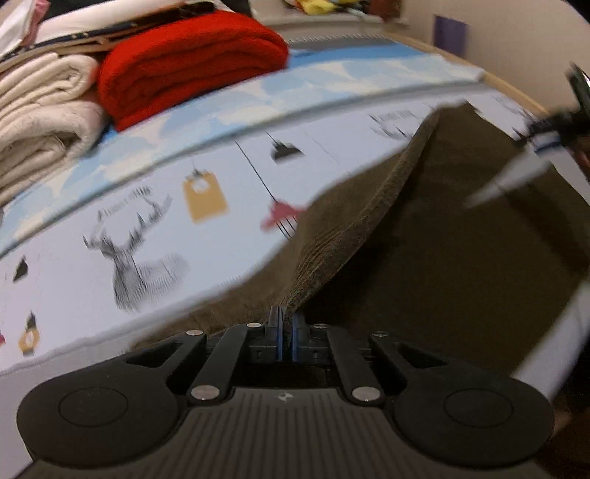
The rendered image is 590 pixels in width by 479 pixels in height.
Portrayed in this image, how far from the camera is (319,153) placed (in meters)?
0.482

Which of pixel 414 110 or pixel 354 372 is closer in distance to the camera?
pixel 354 372

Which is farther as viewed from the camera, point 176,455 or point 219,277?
point 219,277

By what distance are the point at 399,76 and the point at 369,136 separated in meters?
0.444

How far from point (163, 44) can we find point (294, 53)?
538mm

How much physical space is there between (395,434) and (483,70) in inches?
51.64

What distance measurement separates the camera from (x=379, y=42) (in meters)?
1.056

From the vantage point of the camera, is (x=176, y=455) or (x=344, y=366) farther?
(x=344, y=366)

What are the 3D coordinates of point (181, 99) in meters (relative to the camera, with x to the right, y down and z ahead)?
(-0.308, -0.422, 0.664)

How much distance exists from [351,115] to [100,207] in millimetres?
576

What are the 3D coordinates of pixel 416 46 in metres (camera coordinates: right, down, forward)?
(0.656, -1.022, 1.014)

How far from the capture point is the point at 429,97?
0.630 metres

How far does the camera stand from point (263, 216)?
394 mm

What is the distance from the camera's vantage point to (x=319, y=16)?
100.6 centimetres

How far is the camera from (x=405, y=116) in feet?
1.830

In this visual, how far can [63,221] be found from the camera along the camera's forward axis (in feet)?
1.446

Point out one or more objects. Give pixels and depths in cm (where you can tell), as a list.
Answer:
- pants [461,236]
- folded red blanket [184,63]: 57.7 cm

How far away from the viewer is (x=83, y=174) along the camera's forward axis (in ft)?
1.764
